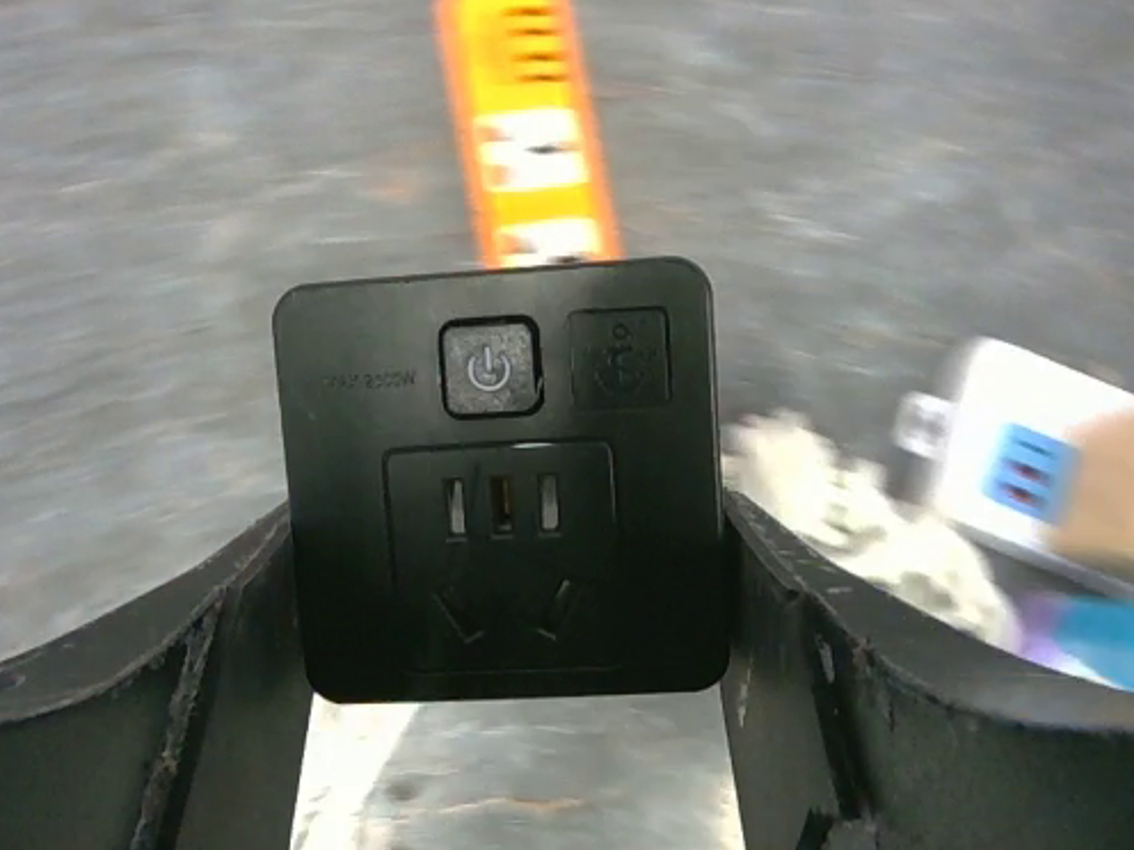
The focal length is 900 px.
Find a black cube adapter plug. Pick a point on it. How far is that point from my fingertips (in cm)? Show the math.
Where the fingertips would meet: at (521, 517), depth ≈ 14.9 cm
Black cube adapter plug: at (506, 471), depth ≈ 12.1 cm
Ahead = object depth − fingertip depth = 12.1 − 14.9 = -2.8 cm
Right of the fingertips ≈ -0.2 cm
Down from the fingertips ≈ -1.0 cm
Total distance = √(ahead² + right² + down²) = √((-2.8)² + (-0.2)² + (-1.0)²) = 3.0 cm
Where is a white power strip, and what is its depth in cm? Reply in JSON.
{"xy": [1009, 401], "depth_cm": 36.2}
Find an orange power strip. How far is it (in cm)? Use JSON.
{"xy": [526, 126], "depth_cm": 37.2}
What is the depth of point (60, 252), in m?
0.383
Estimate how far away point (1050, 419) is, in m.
0.362
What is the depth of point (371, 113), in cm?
40.3
